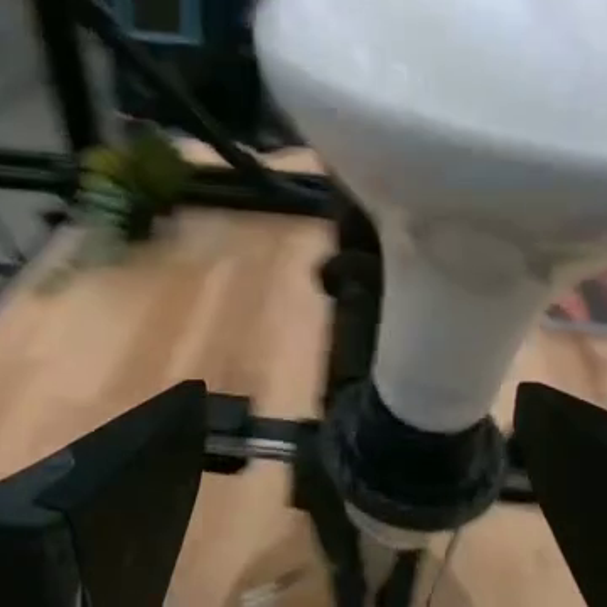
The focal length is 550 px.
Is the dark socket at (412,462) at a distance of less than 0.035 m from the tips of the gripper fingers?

no

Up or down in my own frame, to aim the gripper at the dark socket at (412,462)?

down

